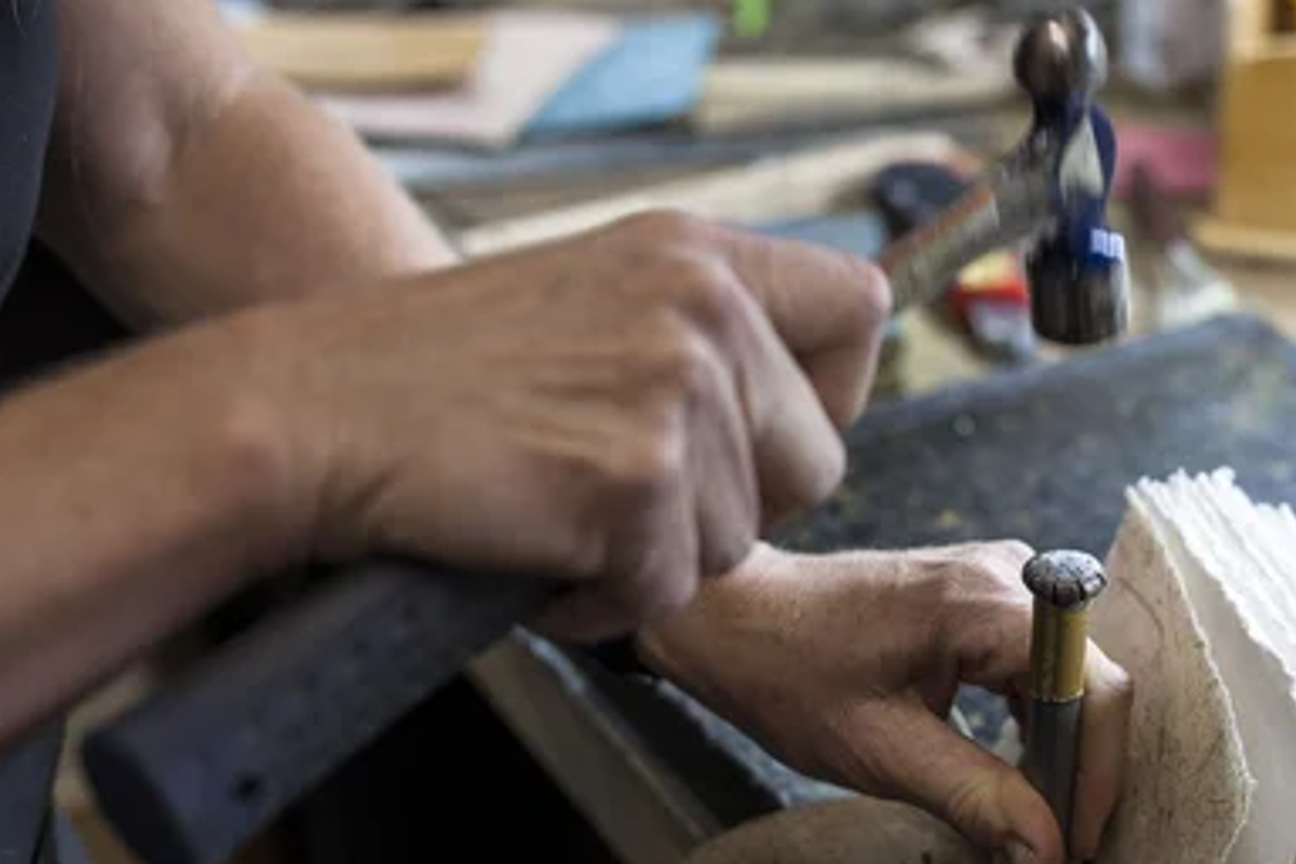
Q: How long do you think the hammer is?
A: About 11.4 in.
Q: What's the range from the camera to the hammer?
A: About 30.0 in.
